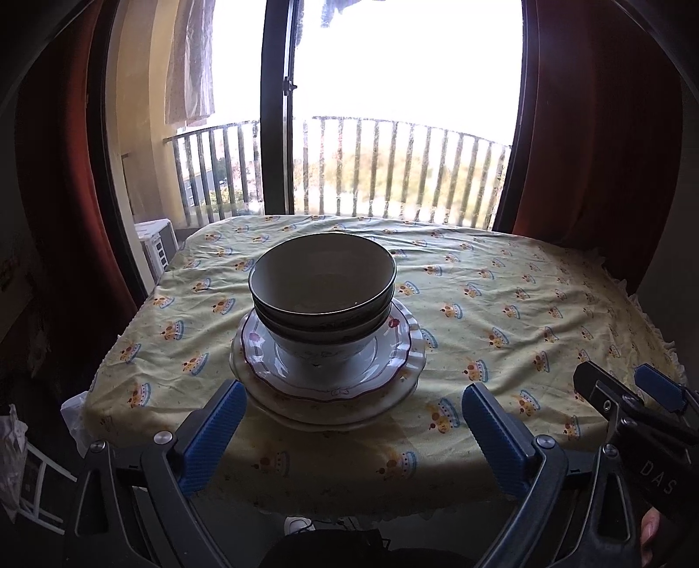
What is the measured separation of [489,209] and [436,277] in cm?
56.7

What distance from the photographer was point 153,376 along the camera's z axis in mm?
257

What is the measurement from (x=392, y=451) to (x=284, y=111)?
2.630 ft

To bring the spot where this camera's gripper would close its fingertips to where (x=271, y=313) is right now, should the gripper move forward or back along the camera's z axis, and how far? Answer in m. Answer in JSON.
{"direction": "forward", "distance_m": 0.064}

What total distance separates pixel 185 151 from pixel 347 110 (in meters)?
2.08

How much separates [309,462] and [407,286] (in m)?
0.31

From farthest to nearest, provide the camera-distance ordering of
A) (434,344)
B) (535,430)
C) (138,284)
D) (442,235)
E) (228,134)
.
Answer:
(228,134) → (138,284) → (442,235) → (434,344) → (535,430)

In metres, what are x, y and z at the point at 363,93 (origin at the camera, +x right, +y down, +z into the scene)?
(0.034, -0.624, 0.609)

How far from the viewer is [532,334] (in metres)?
0.36

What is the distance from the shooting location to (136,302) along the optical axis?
3.419 ft

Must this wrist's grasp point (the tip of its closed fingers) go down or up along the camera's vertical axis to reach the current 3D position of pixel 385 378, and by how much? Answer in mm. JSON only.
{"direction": "down", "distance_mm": 31}

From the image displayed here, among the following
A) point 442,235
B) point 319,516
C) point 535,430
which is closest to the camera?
point 319,516

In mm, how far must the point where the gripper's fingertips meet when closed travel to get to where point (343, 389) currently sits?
105

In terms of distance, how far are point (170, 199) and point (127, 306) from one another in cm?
184.1

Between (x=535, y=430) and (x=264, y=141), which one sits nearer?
(x=535, y=430)

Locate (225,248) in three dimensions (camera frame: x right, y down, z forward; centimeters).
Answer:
(-26.6, -12.0, 51.2)

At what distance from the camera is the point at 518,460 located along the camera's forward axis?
0.06 m

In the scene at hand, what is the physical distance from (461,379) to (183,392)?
32.6cm

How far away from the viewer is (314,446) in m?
0.22

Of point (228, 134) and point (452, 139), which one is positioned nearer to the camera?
point (452, 139)

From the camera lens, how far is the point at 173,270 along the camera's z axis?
0.44m

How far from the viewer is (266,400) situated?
8.59 inches

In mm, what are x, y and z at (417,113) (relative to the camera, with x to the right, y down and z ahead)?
(198, -577, 641)

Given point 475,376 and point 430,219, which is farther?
point 430,219

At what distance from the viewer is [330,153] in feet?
2.40

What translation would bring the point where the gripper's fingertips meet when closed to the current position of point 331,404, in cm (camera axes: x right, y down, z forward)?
(-1.7, 4.8, 8.4)

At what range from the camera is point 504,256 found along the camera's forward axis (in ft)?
1.83
